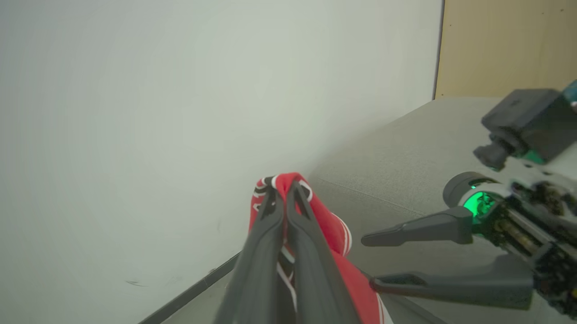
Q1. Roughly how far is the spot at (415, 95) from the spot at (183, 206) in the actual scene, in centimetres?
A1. Roughly 152.1 cm in a straight line.

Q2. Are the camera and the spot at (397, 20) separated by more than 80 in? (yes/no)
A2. no

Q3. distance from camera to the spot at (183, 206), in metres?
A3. It's 0.593 m away.

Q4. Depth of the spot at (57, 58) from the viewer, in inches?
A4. Its depth is about 14.9 in.

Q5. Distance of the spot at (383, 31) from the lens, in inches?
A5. Looks like 40.7 in.

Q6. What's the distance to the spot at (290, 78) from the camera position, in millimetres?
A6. That's 735 mm.

